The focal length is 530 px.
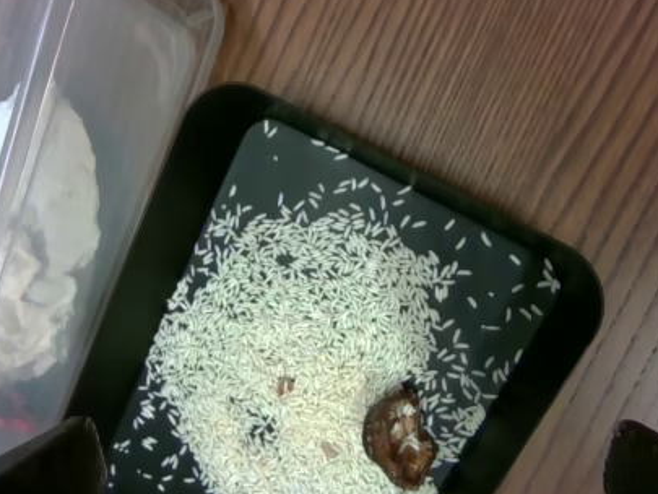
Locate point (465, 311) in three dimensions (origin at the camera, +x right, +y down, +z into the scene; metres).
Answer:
(0.064, 0.030, 0.243)

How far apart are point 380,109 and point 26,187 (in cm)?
18.9

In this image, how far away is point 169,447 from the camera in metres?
0.294

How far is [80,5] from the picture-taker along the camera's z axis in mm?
268

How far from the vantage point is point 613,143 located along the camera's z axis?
8.63 inches

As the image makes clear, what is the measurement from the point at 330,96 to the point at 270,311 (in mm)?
109

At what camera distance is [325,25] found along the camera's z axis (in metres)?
0.247

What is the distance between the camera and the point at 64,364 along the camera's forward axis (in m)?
0.290

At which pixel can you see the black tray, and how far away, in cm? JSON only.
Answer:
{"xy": [575, 316], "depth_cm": 22.0}

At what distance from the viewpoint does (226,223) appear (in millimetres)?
271

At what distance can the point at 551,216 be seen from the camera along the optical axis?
0.229 metres

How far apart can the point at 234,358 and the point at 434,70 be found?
0.173 metres

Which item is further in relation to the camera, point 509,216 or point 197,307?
point 197,307

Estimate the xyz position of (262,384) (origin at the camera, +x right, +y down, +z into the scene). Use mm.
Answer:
(-34, 71, 274)

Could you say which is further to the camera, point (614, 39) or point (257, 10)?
point (257, 10)

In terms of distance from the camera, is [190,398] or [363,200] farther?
[190,398]

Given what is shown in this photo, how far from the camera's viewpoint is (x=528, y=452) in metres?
0.241

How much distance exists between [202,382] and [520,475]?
0.549ft
